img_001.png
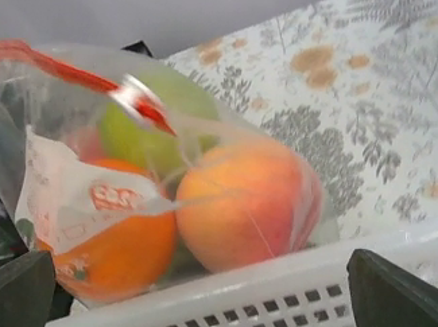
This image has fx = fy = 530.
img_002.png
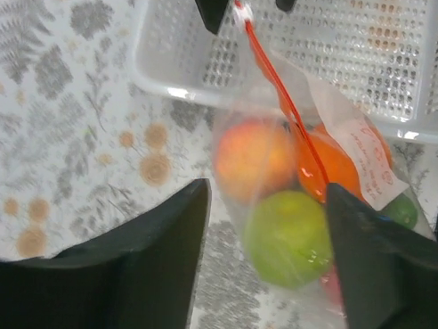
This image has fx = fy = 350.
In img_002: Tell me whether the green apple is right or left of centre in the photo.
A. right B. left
A. right

